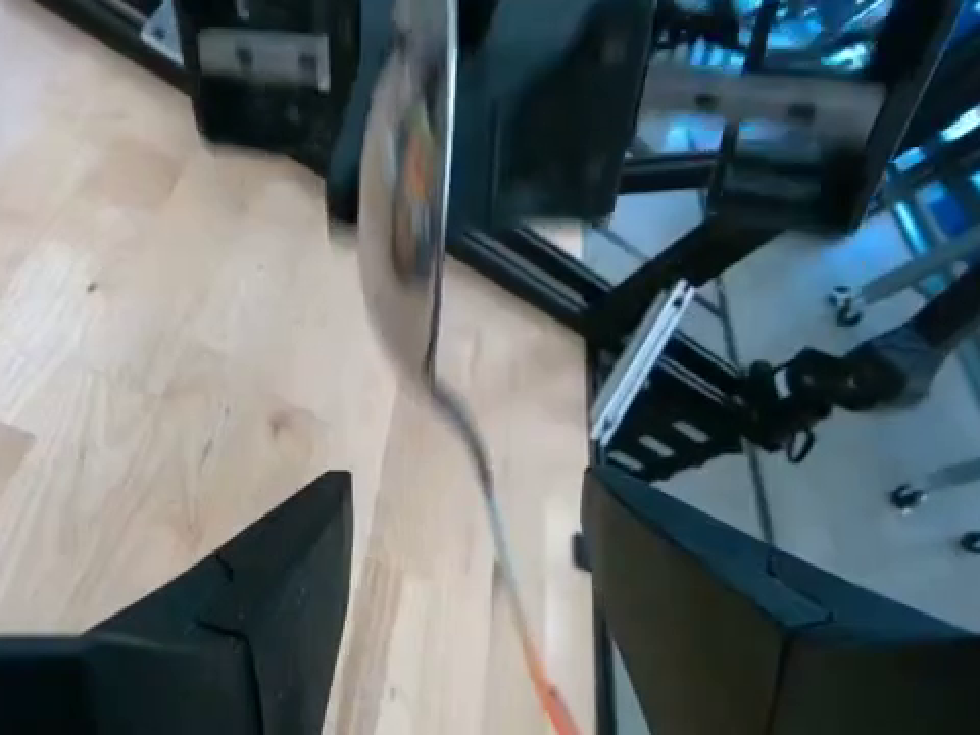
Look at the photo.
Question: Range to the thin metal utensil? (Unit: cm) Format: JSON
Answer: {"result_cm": 11.3}

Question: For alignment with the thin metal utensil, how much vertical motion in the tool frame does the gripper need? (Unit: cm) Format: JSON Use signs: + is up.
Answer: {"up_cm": 5.9}

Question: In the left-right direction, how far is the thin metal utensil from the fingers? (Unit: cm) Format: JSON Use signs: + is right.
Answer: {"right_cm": -0.9}

